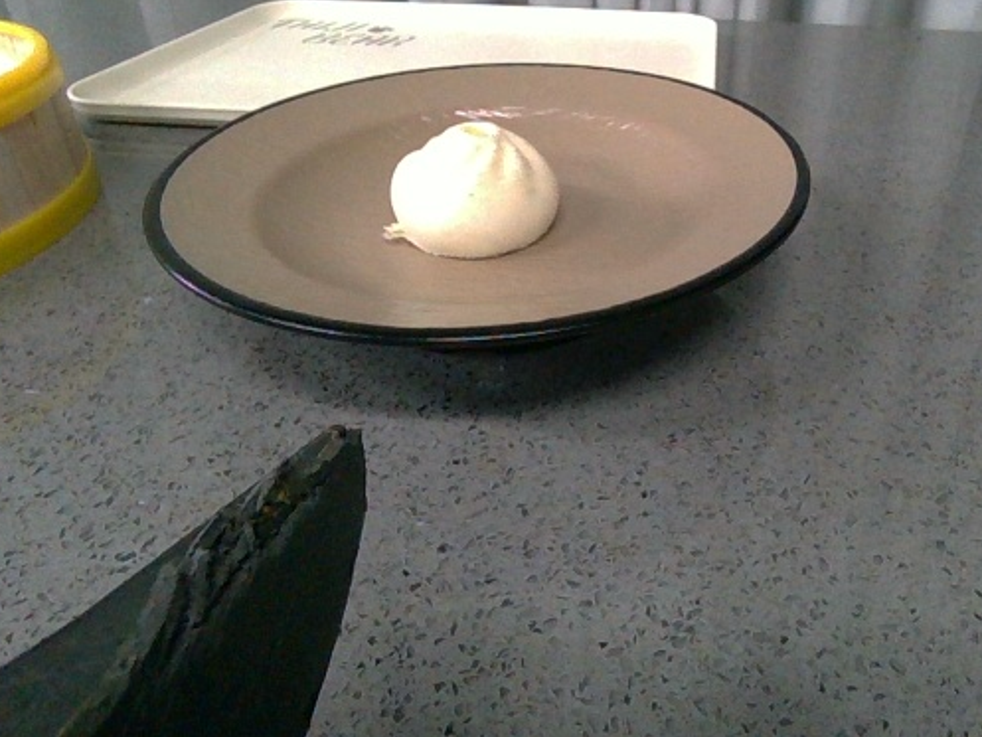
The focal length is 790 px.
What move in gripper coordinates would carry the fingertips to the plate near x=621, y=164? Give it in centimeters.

left by 0.1 centimeters / down by 5.6 centimeters / forward by 23.2 centimeters

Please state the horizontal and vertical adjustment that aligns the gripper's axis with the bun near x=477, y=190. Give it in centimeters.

left by 5.1 centimeters / down by 3.8 centimeters

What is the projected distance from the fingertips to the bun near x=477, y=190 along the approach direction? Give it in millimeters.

167 millimeters

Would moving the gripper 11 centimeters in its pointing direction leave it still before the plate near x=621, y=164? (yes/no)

yes

